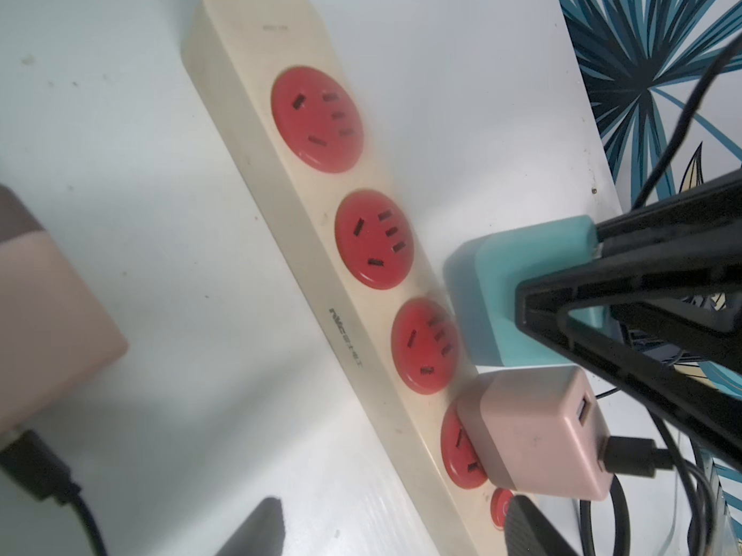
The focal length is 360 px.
| claw alignment to the power strip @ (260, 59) (inches) | 1.8 left and 4.1 up |
| the teal charger offset from gripper (L/R) (inches) | 1.3 right |
| Tool tip up/down in camera frame to the teal charger | up |
